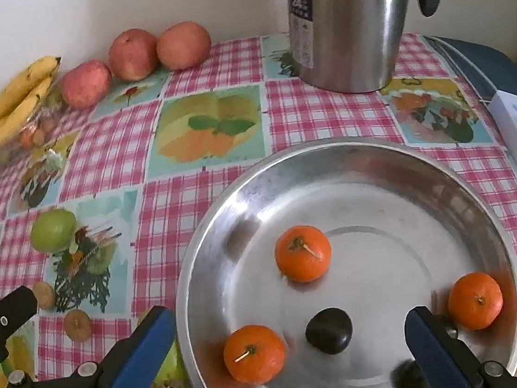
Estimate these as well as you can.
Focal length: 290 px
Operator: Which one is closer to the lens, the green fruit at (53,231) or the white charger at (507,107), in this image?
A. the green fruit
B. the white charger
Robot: A
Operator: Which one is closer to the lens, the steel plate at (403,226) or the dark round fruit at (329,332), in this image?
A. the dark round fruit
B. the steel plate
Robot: A
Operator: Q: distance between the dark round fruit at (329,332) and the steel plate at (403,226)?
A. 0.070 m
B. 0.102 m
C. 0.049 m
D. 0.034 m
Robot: B
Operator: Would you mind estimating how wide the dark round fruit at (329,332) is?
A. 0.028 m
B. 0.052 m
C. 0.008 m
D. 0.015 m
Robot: A
